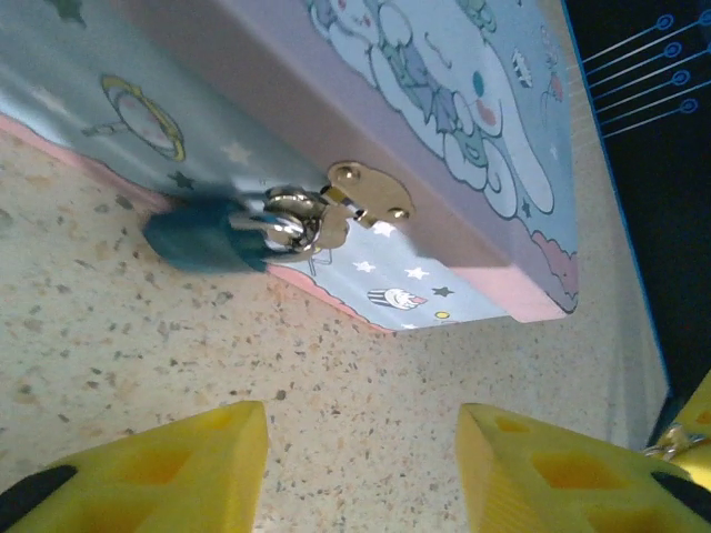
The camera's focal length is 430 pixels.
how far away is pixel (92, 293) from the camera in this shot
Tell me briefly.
It's about 108 mm away.
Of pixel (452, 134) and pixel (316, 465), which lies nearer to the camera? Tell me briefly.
Pixel (452, 134) sits closer.
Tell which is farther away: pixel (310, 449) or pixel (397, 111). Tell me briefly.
Pixel (310, 449) is more distant.
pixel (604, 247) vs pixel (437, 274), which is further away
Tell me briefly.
Pixel (604, 247) is deeper.
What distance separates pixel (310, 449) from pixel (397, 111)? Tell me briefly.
About 111 mm apart.
